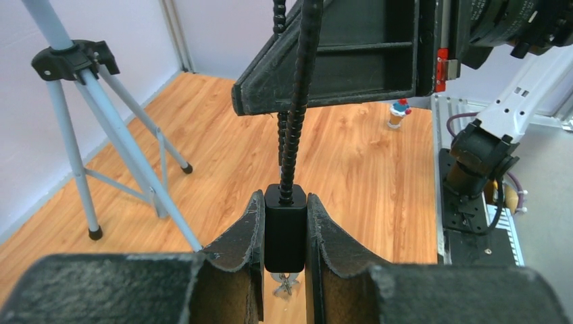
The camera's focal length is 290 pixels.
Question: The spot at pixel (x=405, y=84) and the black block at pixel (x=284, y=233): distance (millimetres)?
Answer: ~89 mm

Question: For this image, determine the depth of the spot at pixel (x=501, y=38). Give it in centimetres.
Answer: ~19.2 cm

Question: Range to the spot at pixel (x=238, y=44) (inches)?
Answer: ~32.4 in

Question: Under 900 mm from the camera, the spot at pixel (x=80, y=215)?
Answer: yep

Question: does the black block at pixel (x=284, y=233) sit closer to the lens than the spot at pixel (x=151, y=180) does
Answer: yep

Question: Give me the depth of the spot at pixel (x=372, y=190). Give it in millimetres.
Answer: ~559 mm

